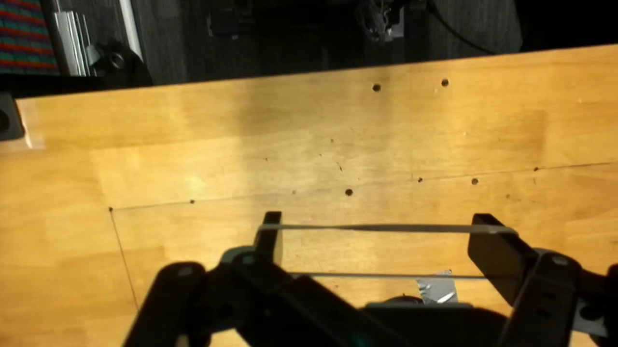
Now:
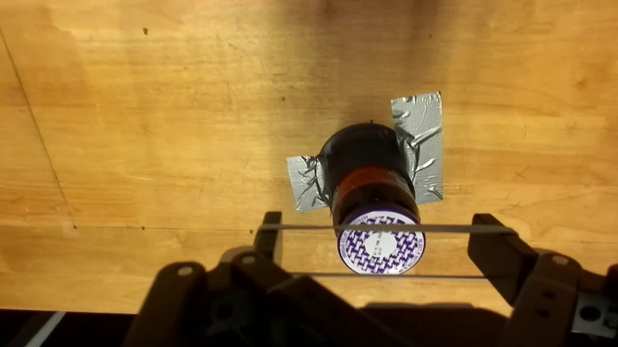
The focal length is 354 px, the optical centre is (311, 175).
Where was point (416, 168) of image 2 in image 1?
hidden
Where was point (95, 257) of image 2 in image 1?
out of view
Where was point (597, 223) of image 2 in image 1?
out of view
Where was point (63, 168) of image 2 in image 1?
out of view
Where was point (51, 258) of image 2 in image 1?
out of view
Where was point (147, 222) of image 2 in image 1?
out of view
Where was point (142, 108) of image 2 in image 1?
hidden
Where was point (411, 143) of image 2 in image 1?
hidden
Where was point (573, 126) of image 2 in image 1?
hidden
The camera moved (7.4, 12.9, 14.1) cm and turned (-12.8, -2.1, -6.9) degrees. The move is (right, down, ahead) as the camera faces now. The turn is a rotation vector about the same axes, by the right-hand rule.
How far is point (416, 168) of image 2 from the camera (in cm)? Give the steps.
In image 1: hidden, so can't triangulate
Depth ≈ 38.9 cm
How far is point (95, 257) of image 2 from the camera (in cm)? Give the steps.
In image 1: out of view, so can't triangulate
Depth ≈ 47.4 cm
